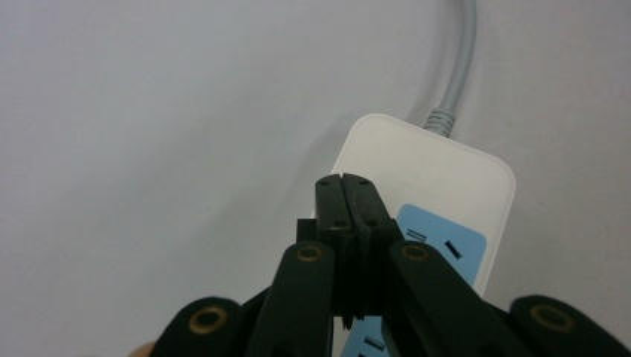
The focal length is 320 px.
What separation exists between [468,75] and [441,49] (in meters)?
0.021

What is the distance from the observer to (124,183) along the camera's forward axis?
17.2cm

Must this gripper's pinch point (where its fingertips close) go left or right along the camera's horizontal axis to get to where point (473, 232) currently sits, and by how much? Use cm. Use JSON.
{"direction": "right", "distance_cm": 5.2}

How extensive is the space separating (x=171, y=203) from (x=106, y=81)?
0.090 m

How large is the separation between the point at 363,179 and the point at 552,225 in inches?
3.95

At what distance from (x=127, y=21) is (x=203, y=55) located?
0.194 feet

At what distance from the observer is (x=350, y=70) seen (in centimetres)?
18.3

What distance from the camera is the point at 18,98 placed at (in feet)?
0.626

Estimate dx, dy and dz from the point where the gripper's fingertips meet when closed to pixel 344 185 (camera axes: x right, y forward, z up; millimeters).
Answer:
(1, 1, 5)

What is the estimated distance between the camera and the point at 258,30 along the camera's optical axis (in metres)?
0.195

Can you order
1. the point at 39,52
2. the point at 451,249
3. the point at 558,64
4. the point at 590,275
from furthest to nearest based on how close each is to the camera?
the point at 39,52 → the point at 558,64 → the point at 590,275 → the point at 451,249

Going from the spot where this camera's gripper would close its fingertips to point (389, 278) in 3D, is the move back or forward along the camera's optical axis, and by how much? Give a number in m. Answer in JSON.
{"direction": "back", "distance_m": 0.039}

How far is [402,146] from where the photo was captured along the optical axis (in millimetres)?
137

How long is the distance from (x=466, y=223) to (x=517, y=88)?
96 millimetres

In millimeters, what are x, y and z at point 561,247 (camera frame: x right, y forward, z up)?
(115, 150, -32)

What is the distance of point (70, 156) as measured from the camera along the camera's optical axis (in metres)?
0.178

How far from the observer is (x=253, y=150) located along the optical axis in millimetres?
173

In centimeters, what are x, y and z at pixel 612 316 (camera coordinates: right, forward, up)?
(13.0, 14.1, -6.0)

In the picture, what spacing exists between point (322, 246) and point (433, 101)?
0.430 ft

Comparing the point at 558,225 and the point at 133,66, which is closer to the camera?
the point at 558,225

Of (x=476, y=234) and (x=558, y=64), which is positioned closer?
(x=476, y=234)

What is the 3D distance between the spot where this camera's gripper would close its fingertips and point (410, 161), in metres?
0.040

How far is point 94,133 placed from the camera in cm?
18.1

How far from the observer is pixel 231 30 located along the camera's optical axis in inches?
7.71

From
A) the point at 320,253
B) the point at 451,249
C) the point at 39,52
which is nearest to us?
the point at 320,253

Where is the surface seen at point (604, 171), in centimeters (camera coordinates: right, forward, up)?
(14.4, 15.9, 0.3)

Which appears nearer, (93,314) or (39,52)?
(93,314)
